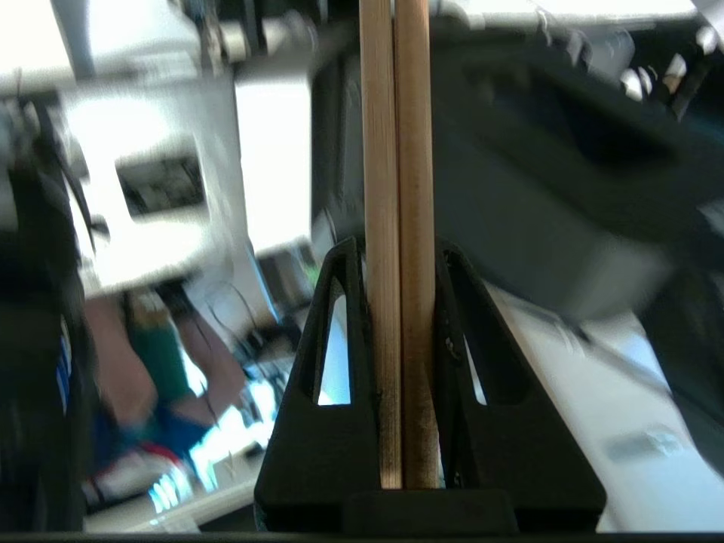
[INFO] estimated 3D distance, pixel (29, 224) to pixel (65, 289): 1.7 inches
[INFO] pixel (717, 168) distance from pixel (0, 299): 14.7 inches
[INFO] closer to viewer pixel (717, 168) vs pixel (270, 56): Pixel (717, 168)
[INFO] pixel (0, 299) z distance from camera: 8.8 inches
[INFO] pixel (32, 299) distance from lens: 9.0 inches
